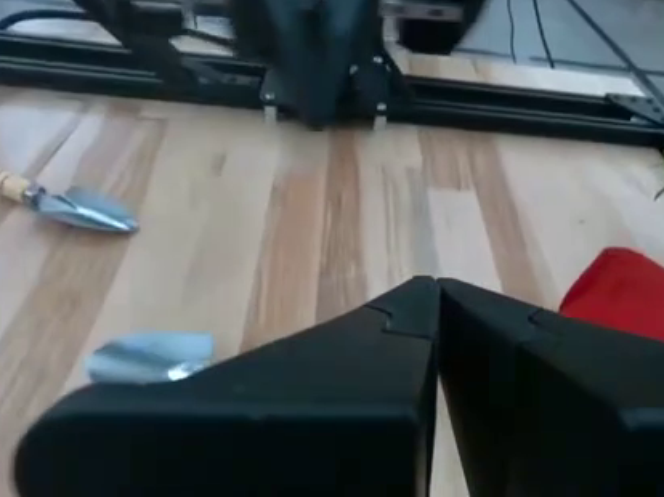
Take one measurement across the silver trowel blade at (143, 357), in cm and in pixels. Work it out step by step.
Real size ~ 6.7 cm
Edge pixels: (90, 357), (212, 357)
Size in pixels = 212 - 90 = 122 px
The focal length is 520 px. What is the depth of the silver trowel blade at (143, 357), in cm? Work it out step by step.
Distance = focal length * real size / size in pixels = 520 * 6.7 / 122 = 28.6 cm
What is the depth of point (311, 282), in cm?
35.7
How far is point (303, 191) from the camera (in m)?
0.430
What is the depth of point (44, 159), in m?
0.414
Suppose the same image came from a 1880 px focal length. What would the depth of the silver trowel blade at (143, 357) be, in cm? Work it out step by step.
Distance = focal length * real size / size in pixels = 1880 * 6.7 / 122 = 103.2 cm
